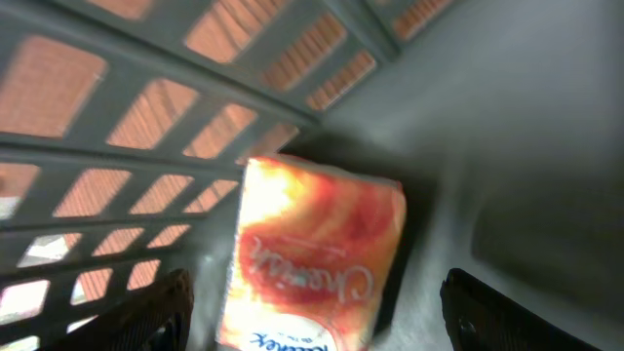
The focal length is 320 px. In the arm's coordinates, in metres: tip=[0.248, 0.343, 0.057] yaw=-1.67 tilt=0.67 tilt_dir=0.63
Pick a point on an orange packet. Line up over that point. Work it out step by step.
Orange packet: pixel (322, 215)
Going straight down, the gripper lands at: (321, 281)
Offset right in the picture ≈ 0.002 m
Offset up in the picture ≈ 0.021 m
Picture right, in the arm's axes = (cos(yaw), sin(yaw)) = (cos(-1.67), sin(-1.67)) = (-0.099, -0.995)
Picture up, in the arm's axes = (-sin(yaw), cos(yaw)) = (0.995, -0.099)
Move = offset right · picture right + offset up · picture up = 0.002 · (-0.099, -0.995) + 0.021 · (0.995, -0.099) = (0.021, -0.004) m
New position = tip + move = (0.248, 0.343) + (0.021, -0.004) = (0.269, 0.339) m
Length of the move = √(0.021² + (-0.004)²) = 0.021 m
Lined up already (within 0.02 m)? 0.021 ≥ 0.02, so no
